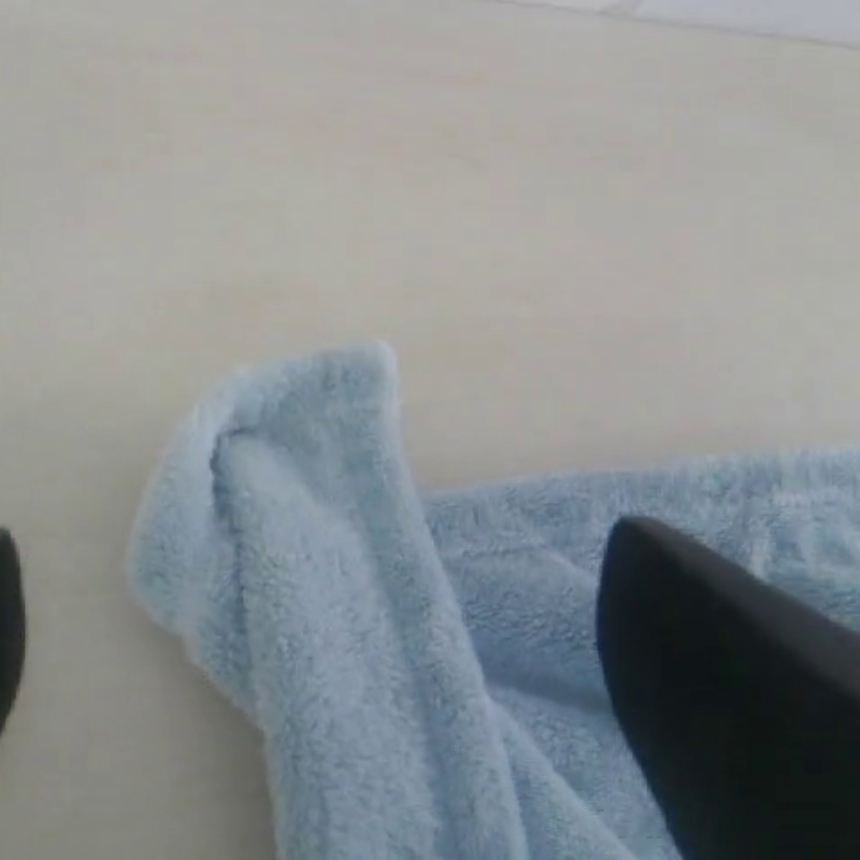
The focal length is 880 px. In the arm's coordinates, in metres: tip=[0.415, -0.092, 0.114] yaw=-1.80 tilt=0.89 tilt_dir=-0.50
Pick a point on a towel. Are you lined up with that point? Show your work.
Towel: at (398, 631)
Where the gripper would land if lowered vertically: (168, 735)
Gap right in the picture ~ 0.064 m
Gap up in the picture ~ 0.030 m
Picture right, in the arm's axes = (cos(yaw), sin(yaw)) = (cos(-1.80), sin(-1.80)) = (-0.227, -0.974)
Picture up, in the arm's axes = (-sin(yaw), cos(yaw)) = (0.974, -0.227)
Move = gap right * picture right + gap up * picture up = 0.064 * (-0.227, -0.974) + 0.030 * (0.974, -0.227) = (0.015, -0.069) m
Goal = tip + move = (0.415, -0.092) + (0.015, -0.069) = (0.430, -0.161) m
Distance to move = sqrt(0.015**2 + (-0.069)**2) = 0.071 m
Lined up (within 0.02 m)? 0.071 >= 0.02, so no
